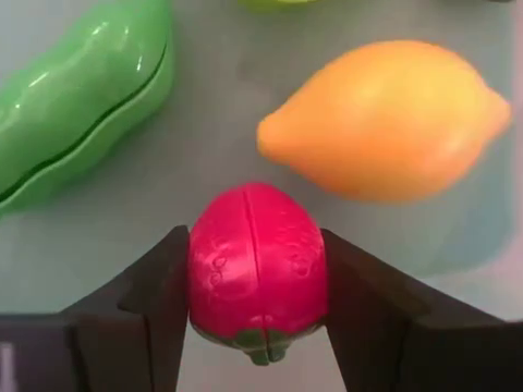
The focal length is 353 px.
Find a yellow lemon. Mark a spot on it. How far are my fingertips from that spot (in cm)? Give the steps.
Where the fingertips would meet: at (253, 252), depth: about 10.9 cm
Yellow lemon: at (382, 120), depth: about 8.2 cm
Forward = object depth - fingertip depth = 8.2 - 10.9 = -2.7 cm
Right of the fingertips: about 2.8 cm
Down from the fingertips: about -3.5 cm
Total distance = sqrt(forward^2 + right^2 + down^2) = sqrt((-2.7)^2 + 2.8^2 + (-3.5)^2) = 5.2 cm
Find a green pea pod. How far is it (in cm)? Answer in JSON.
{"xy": [52, 109], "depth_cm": 8.9}
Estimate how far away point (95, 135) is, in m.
0.095
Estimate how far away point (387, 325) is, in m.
0.065
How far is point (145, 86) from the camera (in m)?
0.094
